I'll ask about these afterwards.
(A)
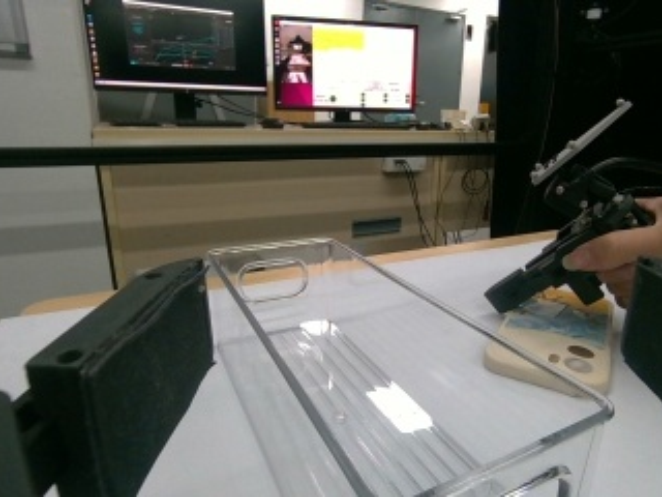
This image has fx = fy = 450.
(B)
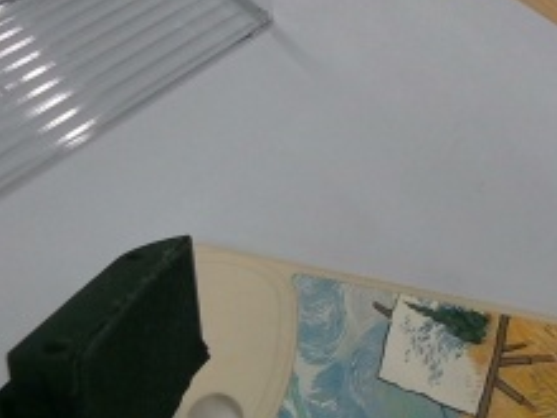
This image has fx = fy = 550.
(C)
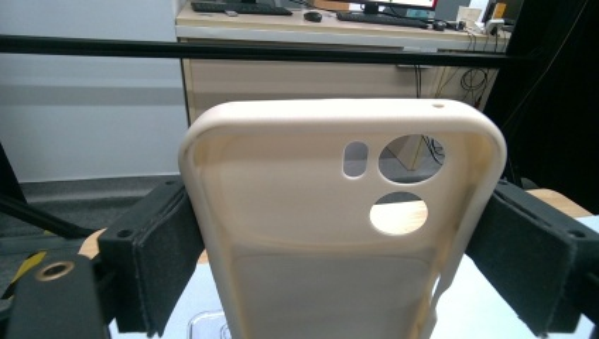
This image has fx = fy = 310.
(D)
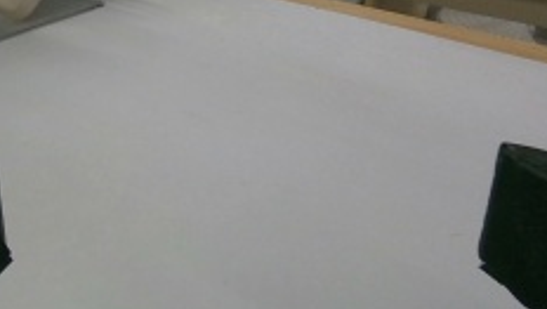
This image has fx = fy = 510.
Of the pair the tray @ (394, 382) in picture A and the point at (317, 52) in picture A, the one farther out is the point at (317, 52) in picture A.
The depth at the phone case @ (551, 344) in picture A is 31.7 cm.
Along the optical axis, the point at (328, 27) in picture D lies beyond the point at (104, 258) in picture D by 23.1 cm.
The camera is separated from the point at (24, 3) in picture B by 29.7 cm.
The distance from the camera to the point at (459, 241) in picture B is 22.1 cm.
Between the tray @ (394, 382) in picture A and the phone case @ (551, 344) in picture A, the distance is 12.4 cm.
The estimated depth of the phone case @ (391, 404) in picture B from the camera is 17.7 cm.
